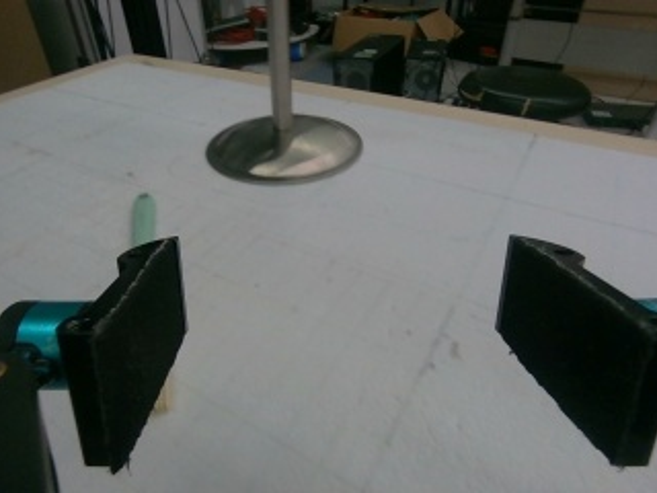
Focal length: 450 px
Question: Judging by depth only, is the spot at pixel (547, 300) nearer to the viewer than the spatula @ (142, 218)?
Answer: yes

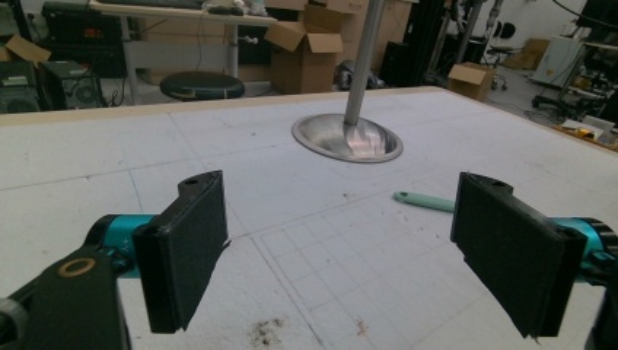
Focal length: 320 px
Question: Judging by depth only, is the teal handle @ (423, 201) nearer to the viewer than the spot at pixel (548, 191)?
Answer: yes

